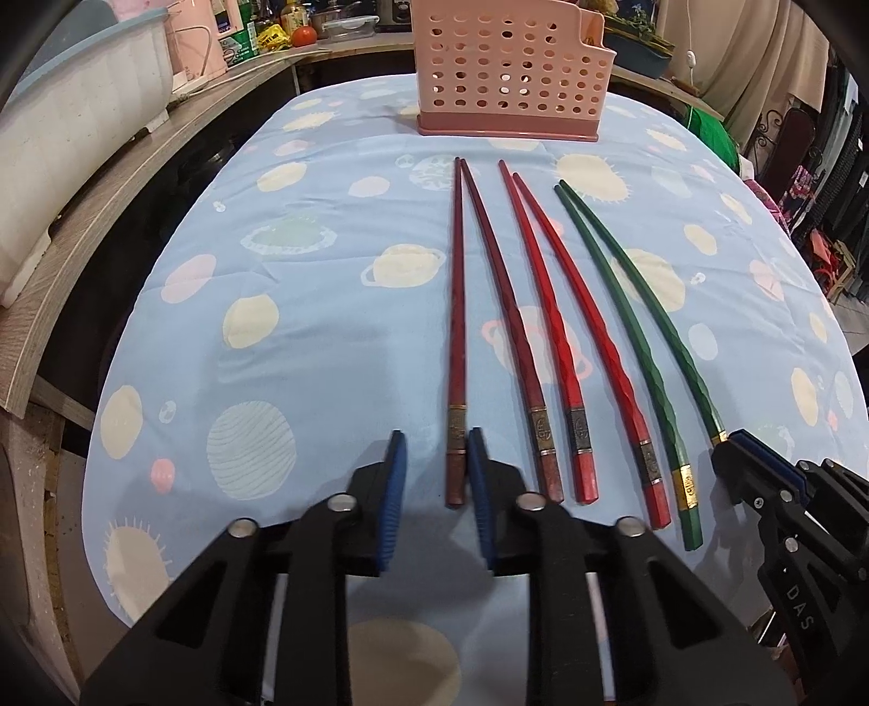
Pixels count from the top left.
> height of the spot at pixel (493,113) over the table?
about 0.021 metres
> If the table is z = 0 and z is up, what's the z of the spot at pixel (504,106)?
about 0.027 metres
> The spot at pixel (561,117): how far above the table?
about 0.023 metres
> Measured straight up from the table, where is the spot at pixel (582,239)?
about 0.000 metres
